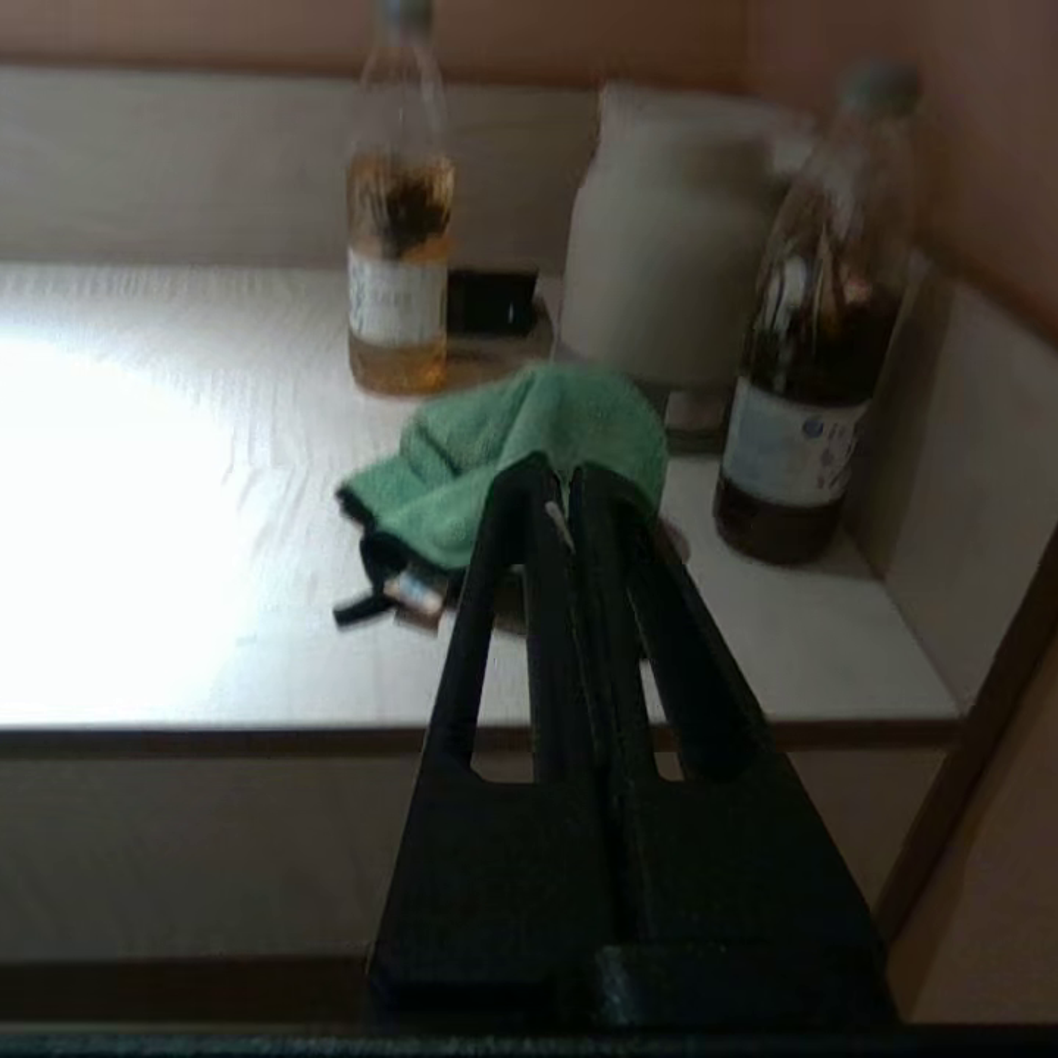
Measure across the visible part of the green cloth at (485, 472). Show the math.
True size: about 16.1 cm
Edge pixels: (355, 515), (656, 416)
Size in pixels = sqrt((656 - 355)^2 + (515 - 416)^2) = 317 px
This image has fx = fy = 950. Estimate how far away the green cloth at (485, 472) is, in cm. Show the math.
Distance from the camera = focal length * true size / size in pixels = 950 * 16.1 / 317 = 48.2 cm
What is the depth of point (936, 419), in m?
0.42
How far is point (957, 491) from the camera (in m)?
0.41
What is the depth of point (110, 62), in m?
0.71
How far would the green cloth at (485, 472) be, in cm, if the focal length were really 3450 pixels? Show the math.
Distance from the camera = focal length * true size / size in pixels = 3450 * 16.1 / 317 = 175.2 cm
